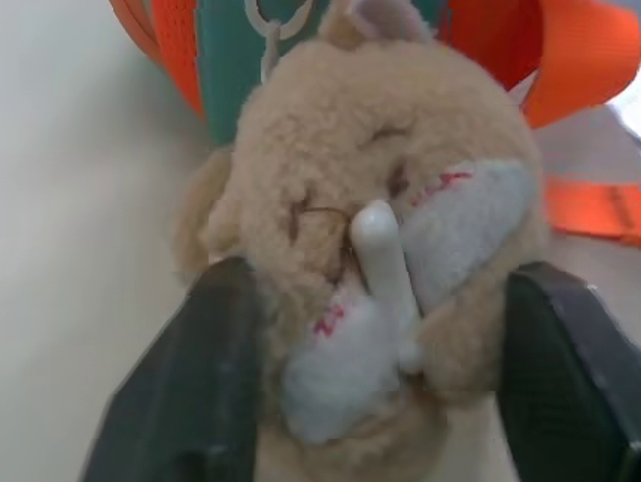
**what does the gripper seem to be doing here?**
it looks like it's reaching around a plush toy to grab it, or already holding it.

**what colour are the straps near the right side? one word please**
orange

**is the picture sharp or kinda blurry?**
it's fairly soft and blurry, especially around the edges.

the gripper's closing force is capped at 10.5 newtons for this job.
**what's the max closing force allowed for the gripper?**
10.5 newtons

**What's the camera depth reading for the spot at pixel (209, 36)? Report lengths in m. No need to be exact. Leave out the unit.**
0.13

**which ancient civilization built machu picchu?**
machu picchu was built by the inca.

